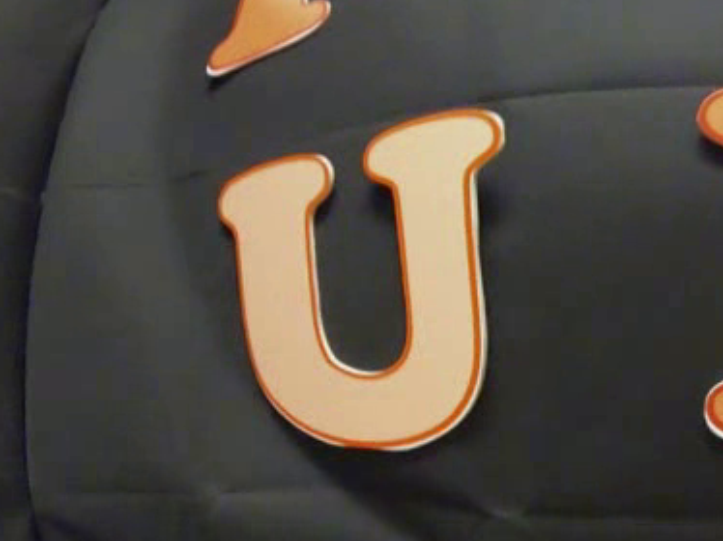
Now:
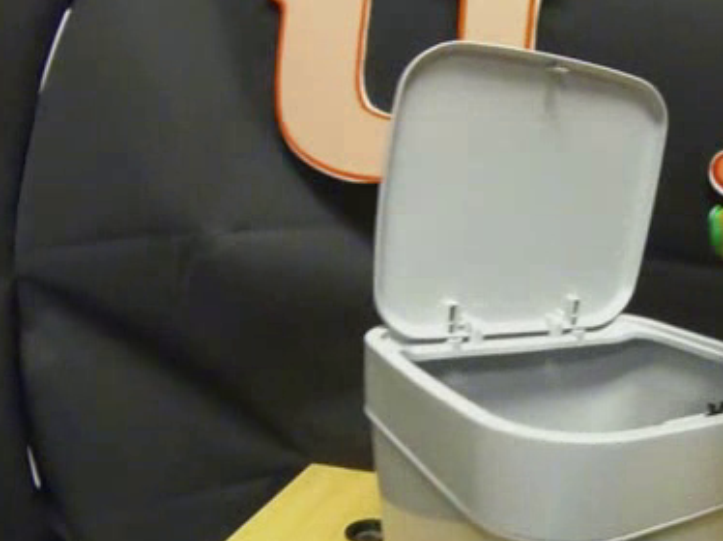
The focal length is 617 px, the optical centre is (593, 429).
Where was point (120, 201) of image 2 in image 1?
[118, 451]
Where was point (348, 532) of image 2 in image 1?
out of view
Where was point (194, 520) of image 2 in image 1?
out of view
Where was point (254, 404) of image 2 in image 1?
out of view
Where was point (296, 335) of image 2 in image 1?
out of view
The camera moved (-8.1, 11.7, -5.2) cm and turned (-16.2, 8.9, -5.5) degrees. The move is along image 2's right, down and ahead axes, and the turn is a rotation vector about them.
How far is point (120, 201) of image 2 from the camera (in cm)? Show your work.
Match in image 1: (118, 451)
Lens distortion: too large to triangulate
Estimated depth ≈ 48.3 cm
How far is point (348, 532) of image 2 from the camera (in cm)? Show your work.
Match in image 1: out of view, so can't triangulate
Estimated depth ≈ 62.6 cm
